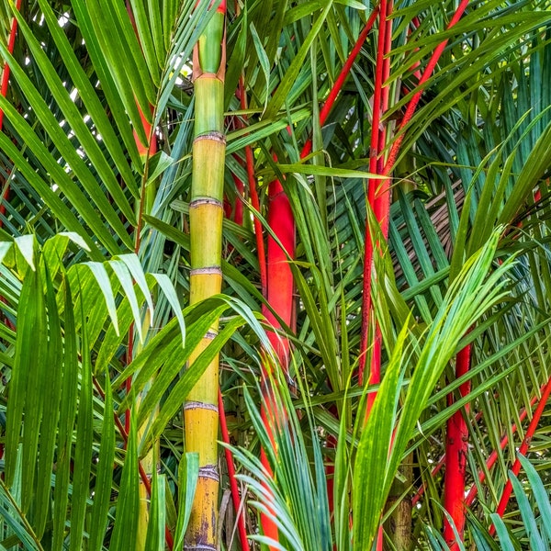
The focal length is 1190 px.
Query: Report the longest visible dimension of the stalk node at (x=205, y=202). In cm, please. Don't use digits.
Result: Six centimetres
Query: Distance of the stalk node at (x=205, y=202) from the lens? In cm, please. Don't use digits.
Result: Two hundred twenty-nine centimetres
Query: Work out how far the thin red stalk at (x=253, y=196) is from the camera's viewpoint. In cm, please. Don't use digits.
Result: Two hundred sixty-four centimetres
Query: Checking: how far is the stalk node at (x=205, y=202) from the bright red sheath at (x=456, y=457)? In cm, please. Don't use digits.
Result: Eighty-eight centimetres
